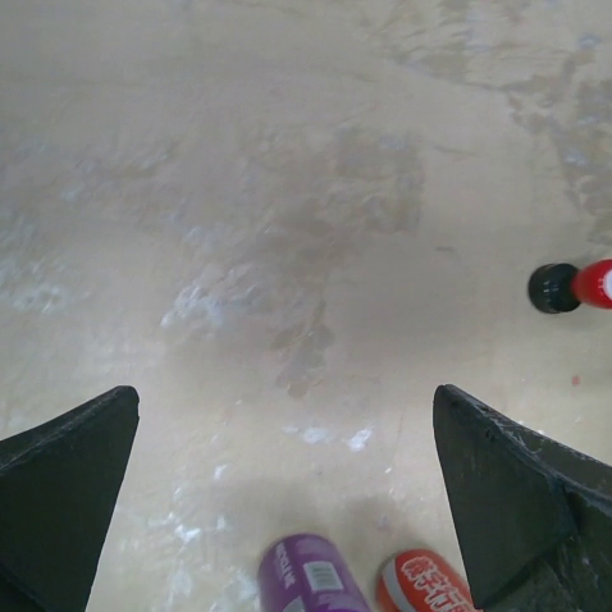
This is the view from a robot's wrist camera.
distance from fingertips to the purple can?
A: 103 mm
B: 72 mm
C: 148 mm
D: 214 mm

D

